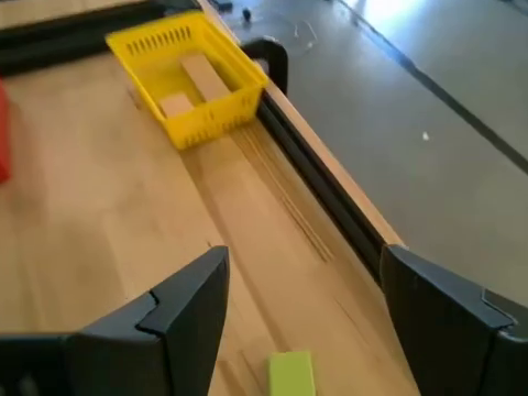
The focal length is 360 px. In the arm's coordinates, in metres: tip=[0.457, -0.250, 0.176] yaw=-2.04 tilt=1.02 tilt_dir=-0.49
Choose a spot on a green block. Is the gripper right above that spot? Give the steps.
Green block: pixel (290, 372)
Spot straight below the gripper: (280, 376)
Gap right in the picture ≈ 0.008 m
Gap up in the picture ≈ 0.003 m
Picture right, in the arm's axes = (cos(yaw), sin(yaw)) = (cos(-2.04), sin(-2.04)) = (-0.452, -0.892)
Picture up, in the arm's axes = (-sin(yaw), cos(yaw)) = (0.892, -0.452)
Move = gap right × picture right + gap up × picture up = 0.008 × (-0.452, -0.892) + 0.003 × (0.892, -0.452) = (-0.001, -0.008) m
New position = tip + move = (0.457, -0.250) + (-0.001, -0.008) = (0.456, -0.258) m
Length of the move = √((-0.001)² + (-0.008)²) = 0.008 m
Lined up (within 0.02 m)? 0.008 < 0.02, so yes
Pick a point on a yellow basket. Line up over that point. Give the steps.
Yellow basket: pixel (193, 77)
Spot straight below the gripper: (280, 376)
Gap right in the picture ≈ -0.099 m
Gap up in the picture ≈ 0.304 m
Picture right, in the arm's axes = (cos(yaw), sin(yaw)) = (cos(-2.04), sin(-2.04)) = (-0.452, -0.892)
Picture up, in the arm's axes = (-sin(yaw), cos(yaw)) = (0.892, -0.452)
Move = gap right × picture right + gap up × picture up = -0.099 × (-0.452, -0.892) + 0.304 × (0.892, -0.452) = (0.316, -0.049) m
New position = tip + move = (0.457, -0.250) + (0.316, -0.049) = (0.773, -0.299) m
Length of the move = √(0.316² + (-0.049)²) = 0.320 m
Already lined up (within 0.02 m)? 0.320 ≥ 0.02, so no
